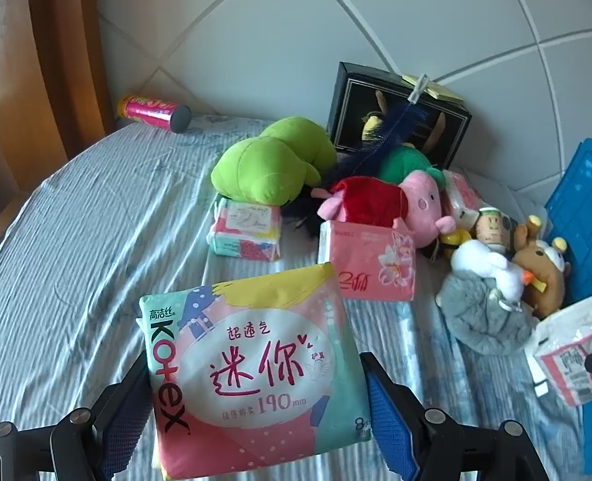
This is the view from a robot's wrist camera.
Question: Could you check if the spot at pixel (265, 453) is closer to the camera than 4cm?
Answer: no

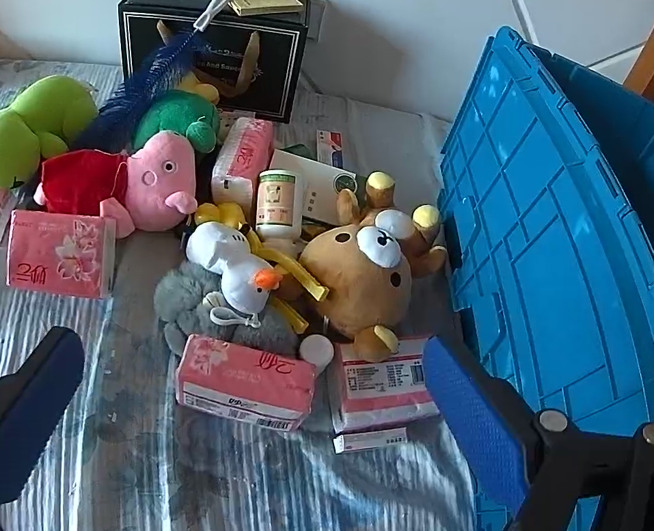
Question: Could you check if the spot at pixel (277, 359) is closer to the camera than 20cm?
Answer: no

